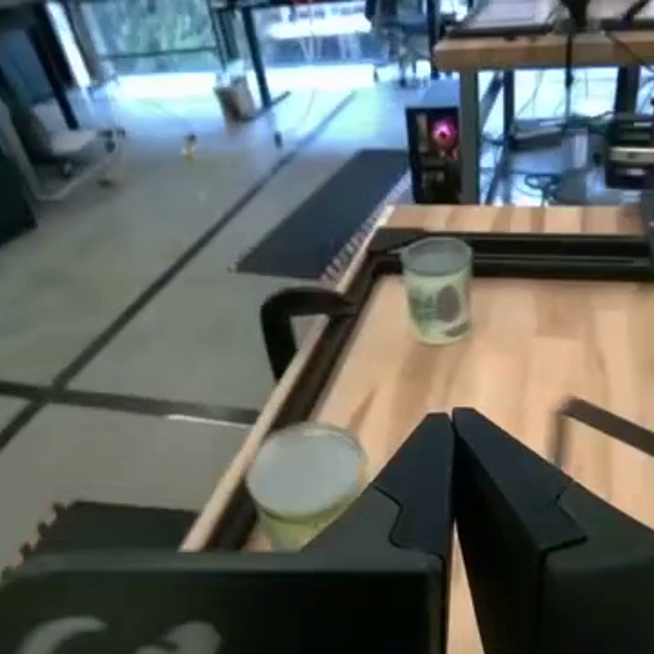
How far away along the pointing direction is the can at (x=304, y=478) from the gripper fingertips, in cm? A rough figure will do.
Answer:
18cm
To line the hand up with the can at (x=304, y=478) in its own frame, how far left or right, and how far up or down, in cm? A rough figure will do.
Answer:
6cm to the left, 13cm down
